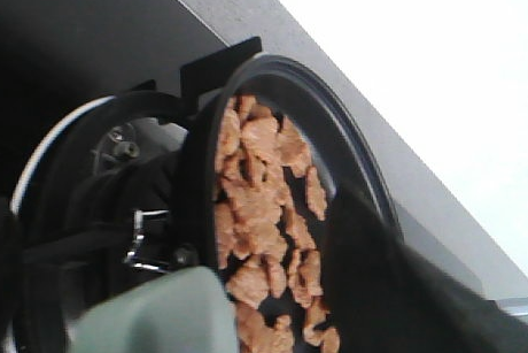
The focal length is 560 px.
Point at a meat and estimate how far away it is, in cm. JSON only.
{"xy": [316, 192], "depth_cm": 27.2}
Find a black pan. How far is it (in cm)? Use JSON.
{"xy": [282, 83], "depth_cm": 24.9}
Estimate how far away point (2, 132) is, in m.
0.23
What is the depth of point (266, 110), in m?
0.24
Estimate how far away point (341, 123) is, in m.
0.28
